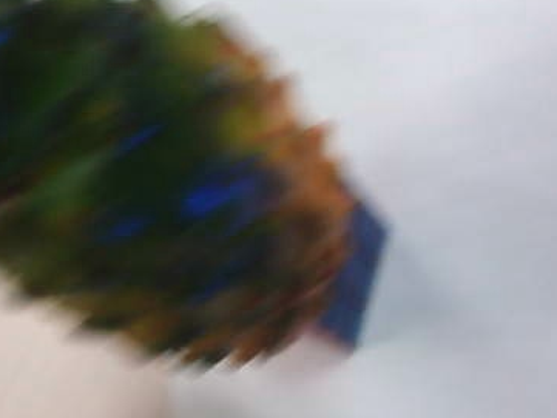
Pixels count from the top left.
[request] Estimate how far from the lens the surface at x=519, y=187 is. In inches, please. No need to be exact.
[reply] 11 inches
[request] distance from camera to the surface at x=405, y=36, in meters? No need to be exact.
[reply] 0.33 meters
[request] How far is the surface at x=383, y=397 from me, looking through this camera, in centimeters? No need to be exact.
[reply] 28 centimeters
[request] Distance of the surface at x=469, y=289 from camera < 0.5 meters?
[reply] yes
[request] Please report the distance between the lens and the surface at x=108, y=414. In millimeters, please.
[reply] 325 millimeters
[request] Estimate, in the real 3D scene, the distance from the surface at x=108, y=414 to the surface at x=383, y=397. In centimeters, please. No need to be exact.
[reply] 13 centimeters
